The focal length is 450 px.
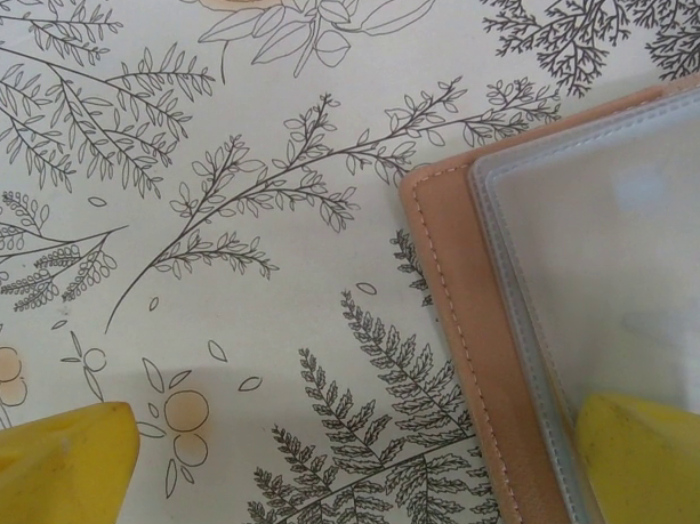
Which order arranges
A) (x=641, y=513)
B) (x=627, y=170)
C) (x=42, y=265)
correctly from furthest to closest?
(x=42, y=265)
(x=627, y=170)
(x=641, y=513)

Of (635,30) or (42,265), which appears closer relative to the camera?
(635,30)

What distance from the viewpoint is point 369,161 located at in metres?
0.112

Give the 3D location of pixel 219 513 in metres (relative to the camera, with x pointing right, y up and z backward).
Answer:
(-0.034, -0.065, -0.115)

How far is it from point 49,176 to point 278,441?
100 mm

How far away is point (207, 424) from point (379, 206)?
0.237ft

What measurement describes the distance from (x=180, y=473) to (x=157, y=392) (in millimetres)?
22

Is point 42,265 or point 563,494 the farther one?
point 42,265

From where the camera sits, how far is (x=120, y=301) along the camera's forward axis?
0.122 metres

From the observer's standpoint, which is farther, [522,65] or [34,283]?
[34,283]

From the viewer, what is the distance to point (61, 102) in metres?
0.128

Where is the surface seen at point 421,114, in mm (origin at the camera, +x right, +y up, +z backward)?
(18, 37, -110)

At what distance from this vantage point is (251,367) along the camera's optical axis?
115 millimetres

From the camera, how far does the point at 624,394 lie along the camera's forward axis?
9.5cm

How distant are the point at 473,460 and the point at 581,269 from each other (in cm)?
5.1

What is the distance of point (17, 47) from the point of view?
0.430 feet

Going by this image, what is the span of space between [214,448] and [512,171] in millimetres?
102

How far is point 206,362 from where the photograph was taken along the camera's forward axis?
0.384ft

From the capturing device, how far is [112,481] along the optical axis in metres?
0.086

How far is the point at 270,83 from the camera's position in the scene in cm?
11.7

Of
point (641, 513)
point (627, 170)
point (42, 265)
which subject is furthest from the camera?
point (42, 265)

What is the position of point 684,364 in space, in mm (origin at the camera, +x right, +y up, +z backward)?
(72, -22, -95)

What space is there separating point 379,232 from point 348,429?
49 millimetres
